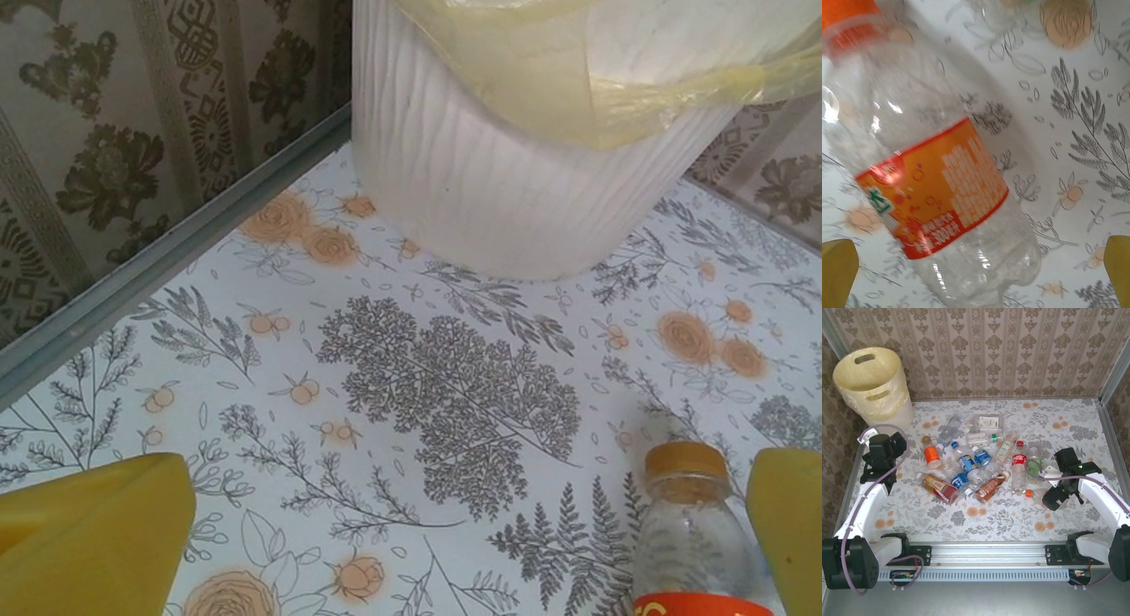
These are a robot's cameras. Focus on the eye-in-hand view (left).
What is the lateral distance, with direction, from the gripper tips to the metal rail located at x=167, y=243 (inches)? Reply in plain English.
The left/right gap between the gripper fingers and the metal rail located at x=167, y=243 measures 7.5 inches left.

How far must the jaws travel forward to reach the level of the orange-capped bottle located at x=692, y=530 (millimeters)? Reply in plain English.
Along the tool axis, the orange-capped bottle located at x=692, y=530 sits beyond the tool tip by 113 millimeters.

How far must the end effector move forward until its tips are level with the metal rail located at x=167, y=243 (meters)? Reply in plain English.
Along where the gripper points, the separation between its tips and the metal rail located at x=167, y=243 is 0.258 meters.

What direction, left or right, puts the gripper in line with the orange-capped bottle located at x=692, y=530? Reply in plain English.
The orange-capped bottle located at x=692, y=530 lies to the gripper's right.

